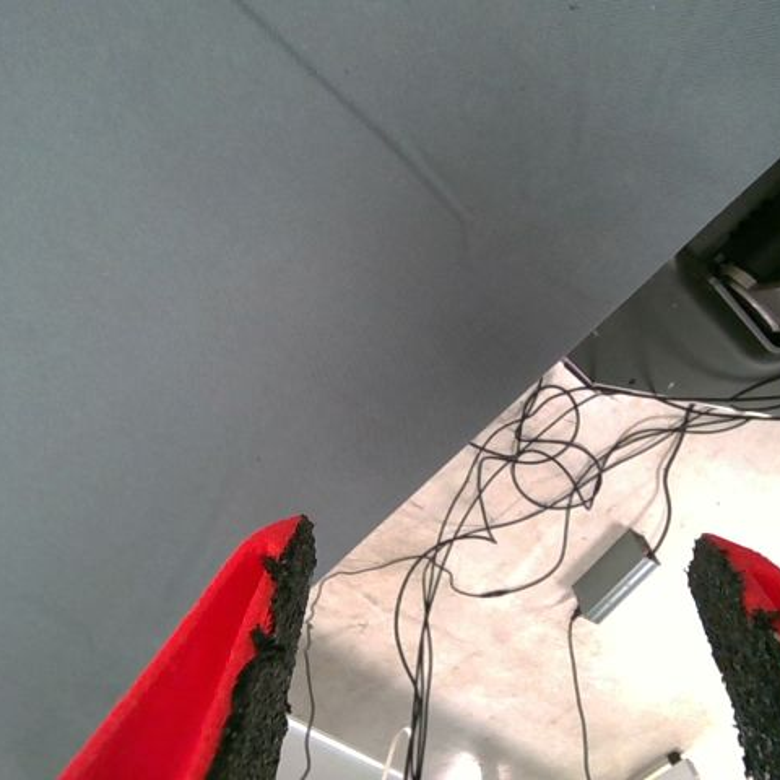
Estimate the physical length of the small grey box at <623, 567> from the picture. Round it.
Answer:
Maybe 9 in.
